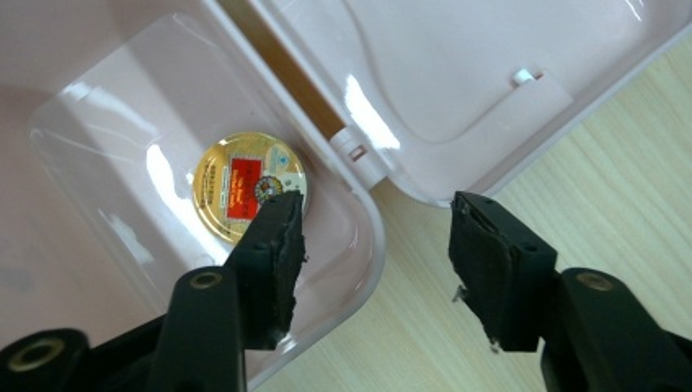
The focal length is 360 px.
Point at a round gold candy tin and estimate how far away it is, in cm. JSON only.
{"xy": [250, 169], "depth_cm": 21.2}
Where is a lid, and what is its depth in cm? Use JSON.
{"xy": [454, 82], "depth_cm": 22.9}
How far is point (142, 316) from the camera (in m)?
0.231
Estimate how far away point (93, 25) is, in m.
0.214
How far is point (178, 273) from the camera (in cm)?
23.4
